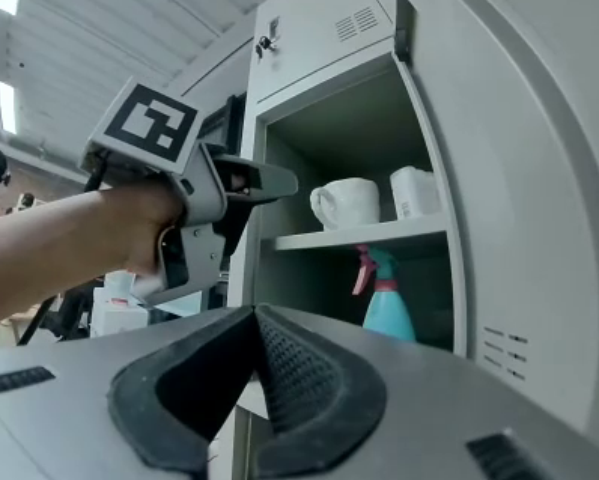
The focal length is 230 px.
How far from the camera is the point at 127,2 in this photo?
799 mm

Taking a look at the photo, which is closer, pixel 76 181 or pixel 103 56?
pixel 103 56

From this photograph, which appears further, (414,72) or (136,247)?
(414,72)

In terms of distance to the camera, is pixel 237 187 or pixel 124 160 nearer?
pixel 124 160

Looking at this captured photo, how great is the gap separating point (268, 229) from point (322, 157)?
280 mm

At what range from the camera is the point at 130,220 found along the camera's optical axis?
12.7 centimetres

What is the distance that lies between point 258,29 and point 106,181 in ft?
1.934

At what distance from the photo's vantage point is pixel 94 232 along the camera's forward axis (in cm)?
11.2

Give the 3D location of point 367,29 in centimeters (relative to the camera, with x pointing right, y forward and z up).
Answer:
(12.4, 26.2, 31.5)

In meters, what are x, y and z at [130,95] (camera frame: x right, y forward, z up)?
(-0.115, 0.108, 0.097)

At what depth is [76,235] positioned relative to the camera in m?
0.104

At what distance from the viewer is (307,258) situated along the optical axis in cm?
47.5

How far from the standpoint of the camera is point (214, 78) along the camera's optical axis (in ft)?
4.918

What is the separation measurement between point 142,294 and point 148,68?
2.459 metres

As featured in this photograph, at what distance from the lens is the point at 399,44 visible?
22.0 centimetres

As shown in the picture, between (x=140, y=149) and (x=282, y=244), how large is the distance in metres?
0.268

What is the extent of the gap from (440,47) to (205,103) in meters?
2.196

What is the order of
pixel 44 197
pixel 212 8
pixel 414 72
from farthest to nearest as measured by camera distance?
pixel 44 197 → pixel 212 8 → pixel 414 72

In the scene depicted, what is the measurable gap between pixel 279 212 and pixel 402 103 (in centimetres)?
30.0

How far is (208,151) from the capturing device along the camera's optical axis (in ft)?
0.497

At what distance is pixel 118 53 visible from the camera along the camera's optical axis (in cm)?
119.7

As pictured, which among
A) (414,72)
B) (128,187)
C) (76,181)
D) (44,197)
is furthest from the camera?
(76,181)

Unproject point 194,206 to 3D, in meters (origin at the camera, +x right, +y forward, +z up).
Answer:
(-0.069, 0.139, 0.020)
